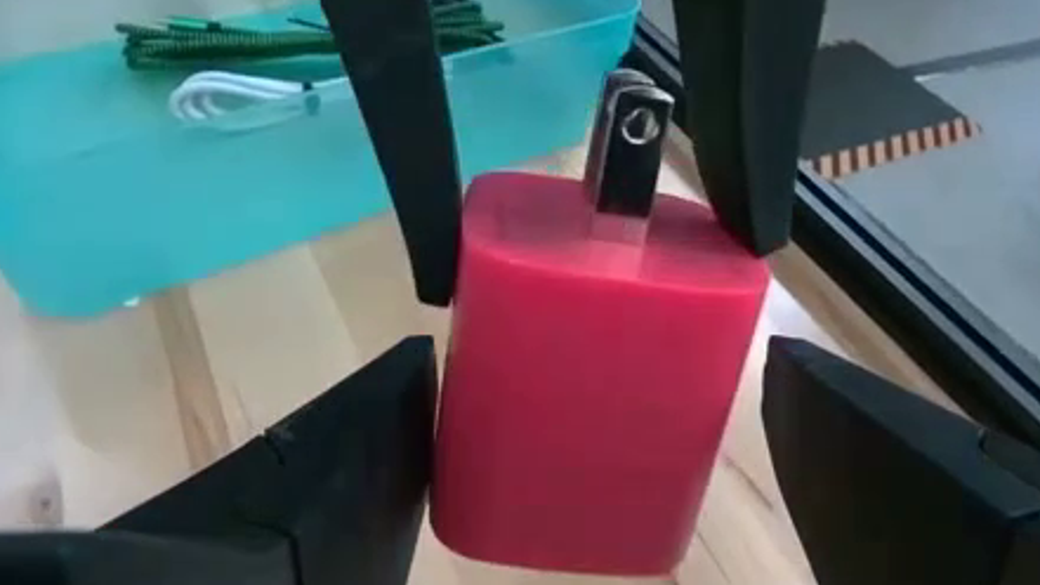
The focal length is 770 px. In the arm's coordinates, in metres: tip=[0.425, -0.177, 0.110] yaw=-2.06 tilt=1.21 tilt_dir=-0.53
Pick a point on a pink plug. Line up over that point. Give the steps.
Pink plug: pixel (607, 305)
Where the gripper would land: (615, 376)
Gap right in the picture ≈ -0.005 m
Gap up in the picture ≈ -0.013 m, ignoring height (the point only appears above the landing spot because of the viewpoint)
Picture right, in the arm's axes = (cos(yaw), sin(yaw)) = (cos(-2.06), sin(-2.06)) = (-0.470, -0.883)
Picture up, in the arm's axes = (-sin(yaw), cos(yaw)) = (0.883, -0.470)
Move = gap right * picture right + gap up * picture up = -0.005 * (-0.470, -0.883) + (-0.013) * (0.883, -0.470) = (-0.009, 0.011) m
Target = tip + move = (0.425, -0.177) + (-0.009, 0.011) = (0.416, -0.166) m
Distance to move = sqrt((-0.009)^2 + 0.011^2) = 0.014 m
Already lined up (within 0.02 m)? 0.014 < 0.02, so yes
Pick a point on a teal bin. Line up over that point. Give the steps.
Teal bin: pixel (114, 201)
Where the gripper would land: (615, 376)
Gap right in the picture ≈ -0.133 m
Gap up in the picture ≈ 0.111 m
Picture right, in the arm's axes = (cos(yaw), sin(yaw)) = (cos(-2.06), sin(-2.06)) = (-0.470, -0.883)
Picture up, in the arm's axes = (-sin(yaw), cos(yaw)) = (0.883, -0.470)
Move = gap right * picture right + gap up * picture up = -0.133 * (-0.470, -0.883) + 0.111 * (0.883, -0.470) = (0.161, 0.065) m
Target = tip + move = (0.425, -0.177) + (0.161, 0.065) = (0.586, -0.112) m
Distance to move = sqrt(0.161^2 + 0.065^2) = 0.174 m
Already lined up (within 0.02 m)? 0.174 >= 0.02, so no
